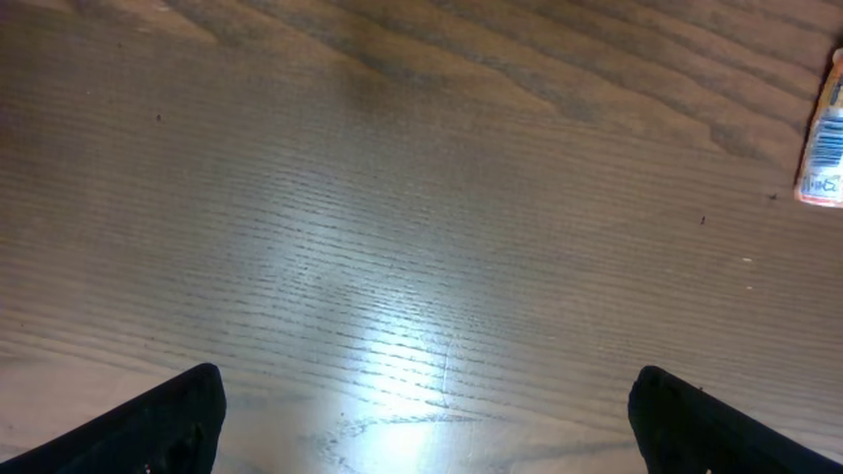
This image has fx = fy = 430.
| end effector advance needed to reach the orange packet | 6 inches. |
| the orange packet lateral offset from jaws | Right 9 inches. |
